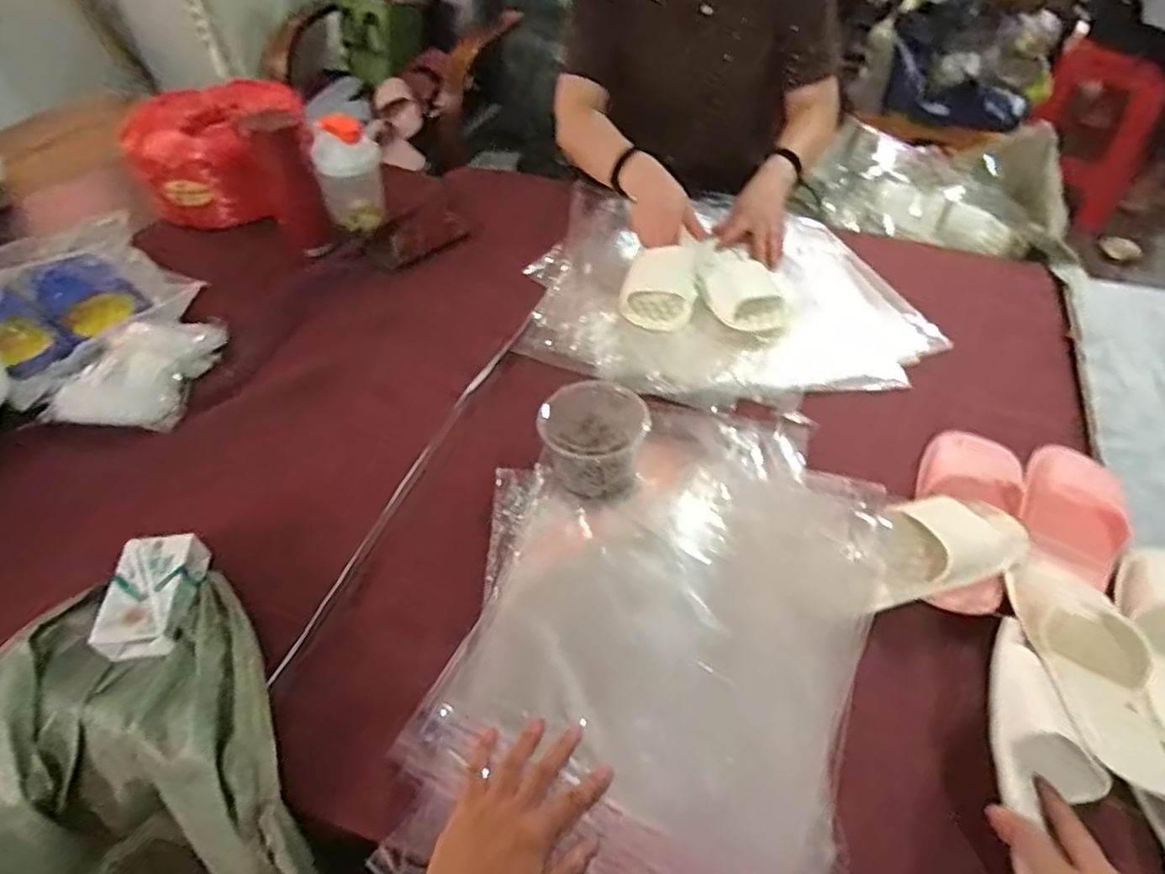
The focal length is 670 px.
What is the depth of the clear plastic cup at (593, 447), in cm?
73.0
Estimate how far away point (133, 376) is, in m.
0.830
